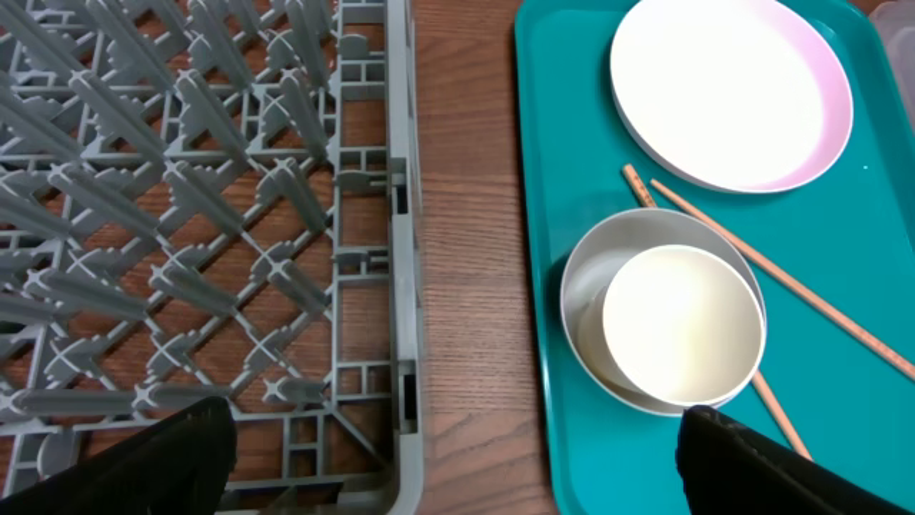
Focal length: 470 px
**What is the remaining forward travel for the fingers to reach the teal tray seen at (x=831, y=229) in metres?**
approximately 0.243m

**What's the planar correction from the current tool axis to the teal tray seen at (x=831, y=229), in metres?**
right 0.274m, down 0.057m

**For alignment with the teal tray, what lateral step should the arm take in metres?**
right 0.274m

